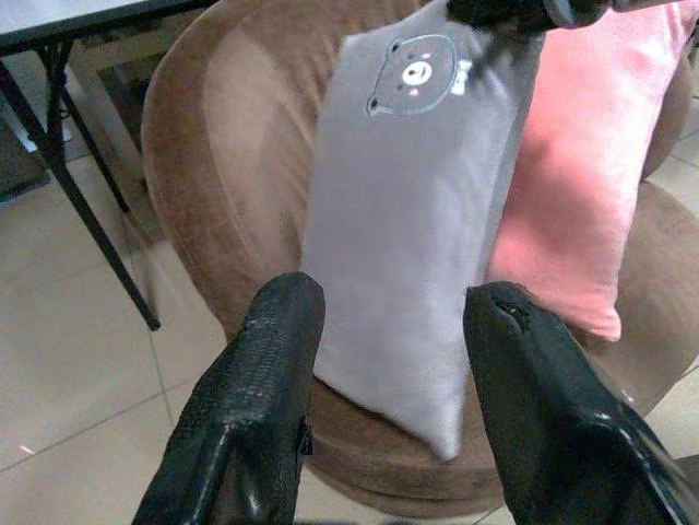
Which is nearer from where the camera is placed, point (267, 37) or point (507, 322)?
point (507, 322)

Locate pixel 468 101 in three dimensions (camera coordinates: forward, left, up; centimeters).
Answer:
(36.0, -9.1, 12.9)

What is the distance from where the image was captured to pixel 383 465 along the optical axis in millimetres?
512

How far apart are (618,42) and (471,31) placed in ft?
0.744

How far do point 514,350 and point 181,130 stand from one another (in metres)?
0.521

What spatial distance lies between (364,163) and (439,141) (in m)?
0.073

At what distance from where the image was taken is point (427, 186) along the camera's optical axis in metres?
0.380

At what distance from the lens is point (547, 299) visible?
1.689 ft

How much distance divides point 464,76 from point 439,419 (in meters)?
0.330

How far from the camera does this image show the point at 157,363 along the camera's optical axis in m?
1.037

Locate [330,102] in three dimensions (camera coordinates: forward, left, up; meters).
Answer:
(0.444, 0.025, 0.158)

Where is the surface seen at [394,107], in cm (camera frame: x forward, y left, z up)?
(38.7, -3.4, 13.3)

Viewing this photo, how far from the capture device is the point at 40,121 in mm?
796

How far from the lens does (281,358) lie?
0.068m

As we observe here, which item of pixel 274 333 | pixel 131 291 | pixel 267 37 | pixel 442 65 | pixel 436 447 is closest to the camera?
pixel 274 333

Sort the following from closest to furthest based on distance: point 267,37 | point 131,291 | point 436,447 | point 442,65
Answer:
1. point 442,65
2. point 436,447
3. point 267,37
4. point 131,291

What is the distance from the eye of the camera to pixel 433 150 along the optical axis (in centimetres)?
37.4

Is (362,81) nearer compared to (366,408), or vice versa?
(362,81)

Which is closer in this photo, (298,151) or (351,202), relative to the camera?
(351,202)

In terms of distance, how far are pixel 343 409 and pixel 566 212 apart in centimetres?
34.0

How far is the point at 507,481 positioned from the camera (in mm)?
79

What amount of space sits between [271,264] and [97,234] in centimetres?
54.4

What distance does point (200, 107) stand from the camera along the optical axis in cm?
52.8
